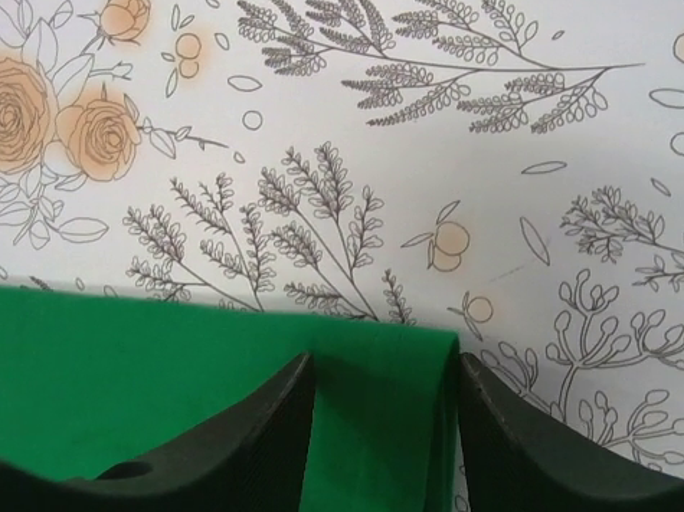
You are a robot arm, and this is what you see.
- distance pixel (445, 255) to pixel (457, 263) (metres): 0.004
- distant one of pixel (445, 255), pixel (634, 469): pixel (445, 255)
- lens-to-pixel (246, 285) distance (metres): 0.173
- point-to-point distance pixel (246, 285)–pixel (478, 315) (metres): 0.070
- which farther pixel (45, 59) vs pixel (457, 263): pixel (45, 59)
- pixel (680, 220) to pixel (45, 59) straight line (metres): 0.202
